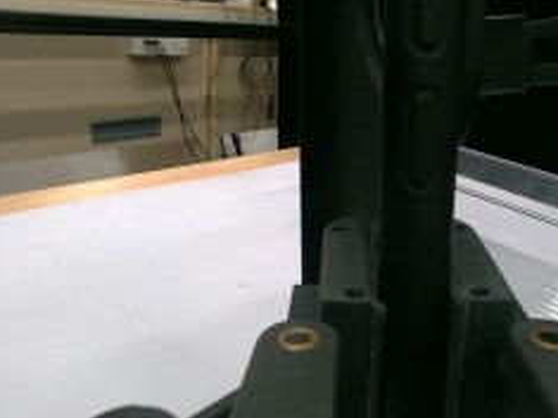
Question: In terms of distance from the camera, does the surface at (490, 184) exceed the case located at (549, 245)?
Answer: yes

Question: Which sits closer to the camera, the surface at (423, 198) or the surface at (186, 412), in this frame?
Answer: the surface at (423, 198)

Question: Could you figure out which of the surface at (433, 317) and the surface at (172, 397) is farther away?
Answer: the surface at (172, 397)

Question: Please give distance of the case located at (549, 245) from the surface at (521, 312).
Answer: approximately 277 mm

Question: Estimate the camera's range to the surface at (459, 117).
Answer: approximately 70 mm

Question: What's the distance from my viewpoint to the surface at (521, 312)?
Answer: approximately 73 mm

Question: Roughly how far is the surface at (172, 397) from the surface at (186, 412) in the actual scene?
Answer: approximately 13 mm

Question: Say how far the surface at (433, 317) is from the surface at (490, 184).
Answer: approximately 369 mm

